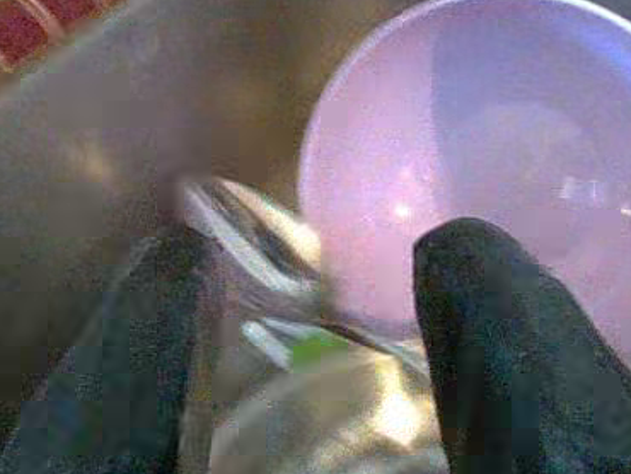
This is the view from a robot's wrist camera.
Operator: What depth does the camera see the point at (96, 113) at?
Robot: 0.199 m
Operator: What depth does the camera see the point at (176, 355) at?
Robot: 0.066 m
Operator: What depth does the camera see the point at (200, 79) at?
Robot: 0.241 m
Operator: What depth does the camera see the point at (174, 260) at?
Robot: 0.080 m
